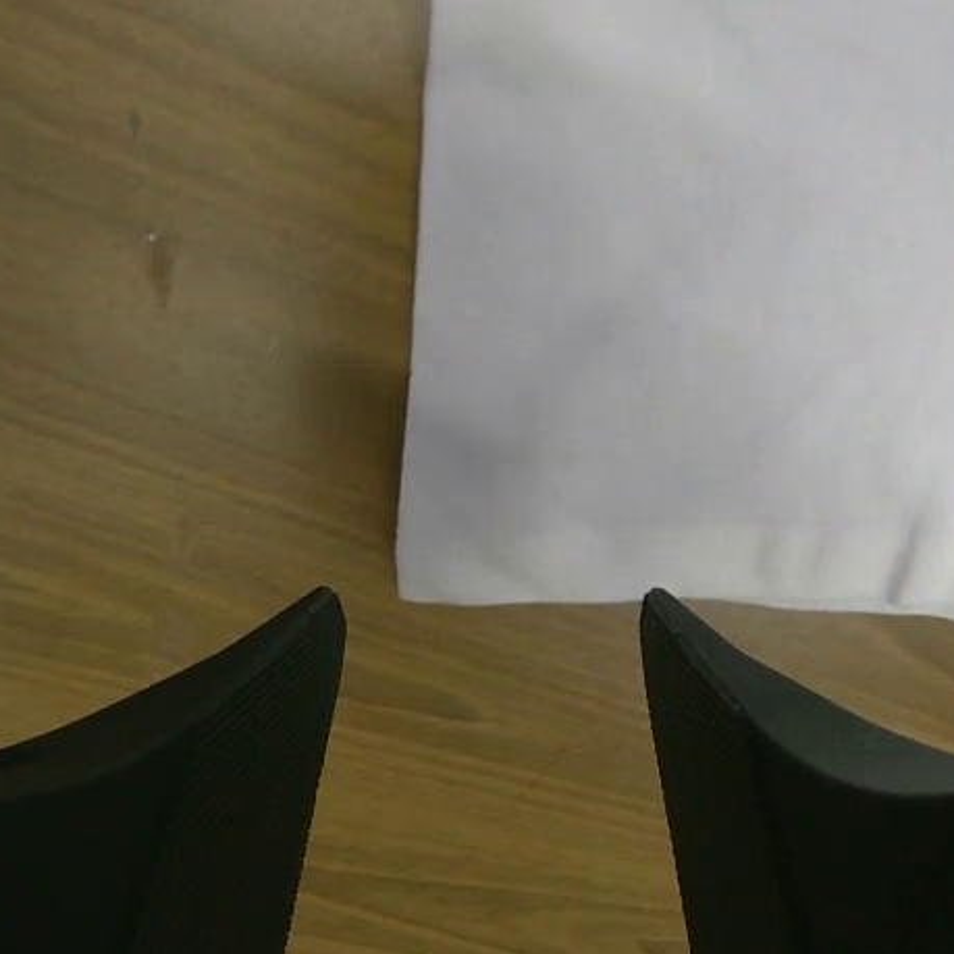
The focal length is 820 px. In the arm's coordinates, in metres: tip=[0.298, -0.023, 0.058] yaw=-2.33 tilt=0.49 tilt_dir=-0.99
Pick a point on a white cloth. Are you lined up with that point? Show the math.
White cloth: at (799, 300)
Going straight down, the gripper lands at: (471, 516)
Error right in the picture ~ 0.071 m
Error up in the picture ~ 0.048 m
Picture right, in the arm's axes = (cos(yaw), sin(yaw)) = (cos(-2.33), sin(-2.33)) = (-0.688, -0.725)
Picture up, in the arm's axes = (-sin(yaw), cos(yaw)) = (0.725, -0.688)
Move = error right * picture right + error up * picture up = 0.071 * (-0.688, -0.725) + 0.048 * (0.725, -0.688) = (-0.014, -0.084) m
New position = tip + move = (0.298, -0.023) + (-0.014, -0.084) = (0.284, -0.107) m
Length of the move = sqrt((-0.014)**2 + (-0.084)**2) = 0.085 m
Lined up (within 0.02 m)? 0.085 >= 0.02, so no
